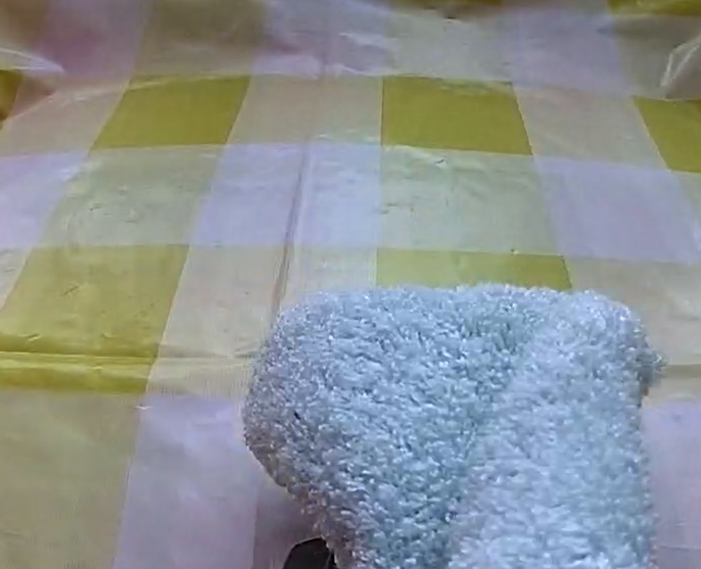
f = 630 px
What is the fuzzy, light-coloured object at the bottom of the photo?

It is a pale blue towel or cloth.

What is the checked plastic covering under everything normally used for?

Protecting a table from spills

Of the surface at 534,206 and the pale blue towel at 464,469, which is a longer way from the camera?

The surface at 534,206

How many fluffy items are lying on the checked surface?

There is one fluffy item.

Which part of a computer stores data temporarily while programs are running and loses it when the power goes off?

The RAM stores data temporarily while programs run.

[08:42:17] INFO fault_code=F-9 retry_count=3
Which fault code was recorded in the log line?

F-9

